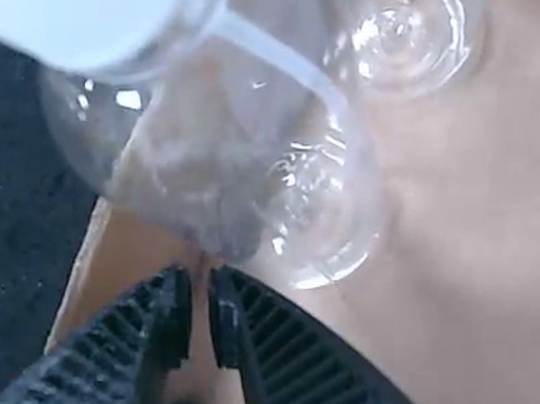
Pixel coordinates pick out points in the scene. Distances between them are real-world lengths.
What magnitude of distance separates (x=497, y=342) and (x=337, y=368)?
62 mm

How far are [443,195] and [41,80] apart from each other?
11.5 centimetres

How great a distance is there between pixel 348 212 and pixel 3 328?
9.7 cm

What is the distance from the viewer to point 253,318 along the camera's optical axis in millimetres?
114

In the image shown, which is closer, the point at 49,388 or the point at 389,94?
the point at 49,388

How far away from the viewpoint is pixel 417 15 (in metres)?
0.168

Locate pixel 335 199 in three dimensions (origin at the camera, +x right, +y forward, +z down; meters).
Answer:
(0.016, 0.163, -0.001)

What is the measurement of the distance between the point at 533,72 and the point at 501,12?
1.8 cm

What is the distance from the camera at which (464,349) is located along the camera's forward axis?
0.495 feet

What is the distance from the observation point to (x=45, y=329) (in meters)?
0.172

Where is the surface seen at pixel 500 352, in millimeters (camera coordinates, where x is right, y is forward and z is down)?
(51, 149, 34)

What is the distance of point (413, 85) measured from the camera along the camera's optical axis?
165mm

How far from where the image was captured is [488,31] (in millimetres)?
165

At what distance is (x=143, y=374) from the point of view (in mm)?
101

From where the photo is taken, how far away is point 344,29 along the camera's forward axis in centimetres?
17.0

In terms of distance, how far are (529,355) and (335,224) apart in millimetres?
52

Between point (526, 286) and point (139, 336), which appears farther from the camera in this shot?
point (526, 286)

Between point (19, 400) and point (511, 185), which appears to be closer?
point (19, 400)

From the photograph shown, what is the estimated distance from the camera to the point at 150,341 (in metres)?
0.106

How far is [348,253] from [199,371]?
4.7cm

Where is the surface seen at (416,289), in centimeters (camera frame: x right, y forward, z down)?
(3.4, 15.6, 2.0)
